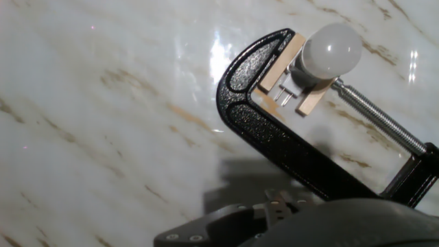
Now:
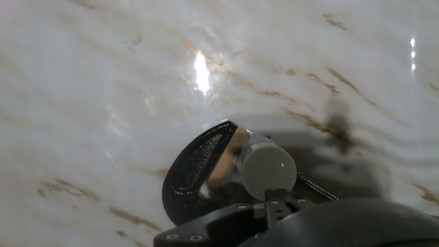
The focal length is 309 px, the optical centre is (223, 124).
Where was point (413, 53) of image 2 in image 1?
out of view
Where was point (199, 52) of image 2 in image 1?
out of view
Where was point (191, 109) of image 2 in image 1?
[252, 16]
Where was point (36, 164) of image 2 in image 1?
[105, 51]
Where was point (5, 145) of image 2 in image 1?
[79, 30]
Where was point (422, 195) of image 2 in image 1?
out of view
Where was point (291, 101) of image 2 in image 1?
[347, 19]
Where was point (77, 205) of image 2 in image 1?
[138, 94]
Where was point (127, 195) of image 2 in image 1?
[184, 90]
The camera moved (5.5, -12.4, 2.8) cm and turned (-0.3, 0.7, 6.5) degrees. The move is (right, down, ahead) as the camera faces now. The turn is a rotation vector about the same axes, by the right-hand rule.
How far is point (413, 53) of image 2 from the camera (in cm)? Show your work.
Same point in image 1: out of view, so can't triangulate
Depth by eye ≈ 37.0 cm
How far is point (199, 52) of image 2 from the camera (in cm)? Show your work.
Same point in image 1: out of view, so can't triangulate
Depth by eye ≈ 36.3 cm
